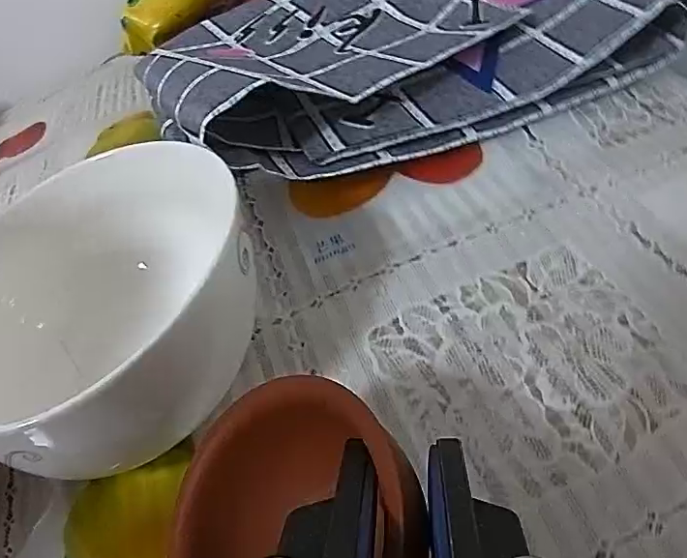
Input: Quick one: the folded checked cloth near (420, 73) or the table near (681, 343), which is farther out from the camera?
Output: The folded checked cloth.
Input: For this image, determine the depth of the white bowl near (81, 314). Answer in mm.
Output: The white bowl near (81, 314) sits about 219 millimetres away.
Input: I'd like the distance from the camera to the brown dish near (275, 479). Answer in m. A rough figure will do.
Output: 0.14 metres or so.
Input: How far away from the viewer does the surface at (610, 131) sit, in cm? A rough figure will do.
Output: It's 24 centimetres away.
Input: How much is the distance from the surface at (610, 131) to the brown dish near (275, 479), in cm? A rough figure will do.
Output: About 20 centimetres, straight-line.
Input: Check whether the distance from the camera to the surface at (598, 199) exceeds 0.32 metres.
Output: No.
